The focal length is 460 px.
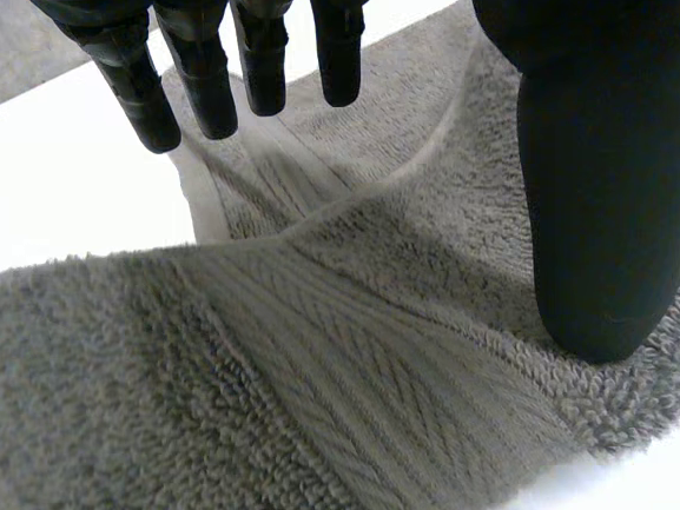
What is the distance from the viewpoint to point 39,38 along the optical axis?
0.54 meters

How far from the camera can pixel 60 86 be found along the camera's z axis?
52.2cm

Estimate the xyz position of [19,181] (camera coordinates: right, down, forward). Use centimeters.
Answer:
(-26.2, -6.0, 38.4)

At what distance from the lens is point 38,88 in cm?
53.4

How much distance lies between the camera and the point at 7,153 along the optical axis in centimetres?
42.6

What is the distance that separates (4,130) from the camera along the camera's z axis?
0.47m

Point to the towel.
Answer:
(328,401)

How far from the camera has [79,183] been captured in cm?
36.9

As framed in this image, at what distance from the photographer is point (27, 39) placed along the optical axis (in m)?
0.54

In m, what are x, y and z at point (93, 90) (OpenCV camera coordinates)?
(-0.255, -0.171, 0.486)

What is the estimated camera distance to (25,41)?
1.757ft
